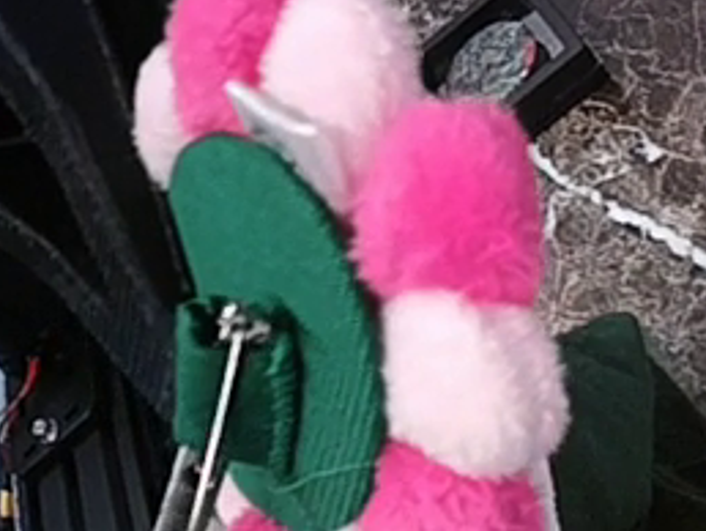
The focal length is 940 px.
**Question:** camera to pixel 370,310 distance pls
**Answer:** 3.1 in

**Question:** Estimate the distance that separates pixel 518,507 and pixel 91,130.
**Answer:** 2.4 in

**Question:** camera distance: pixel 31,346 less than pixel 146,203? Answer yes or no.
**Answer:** no

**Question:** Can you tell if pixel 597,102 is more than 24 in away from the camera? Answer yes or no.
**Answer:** no

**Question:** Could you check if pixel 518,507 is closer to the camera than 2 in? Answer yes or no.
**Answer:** no

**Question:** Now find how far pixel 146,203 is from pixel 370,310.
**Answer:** 1.4 in

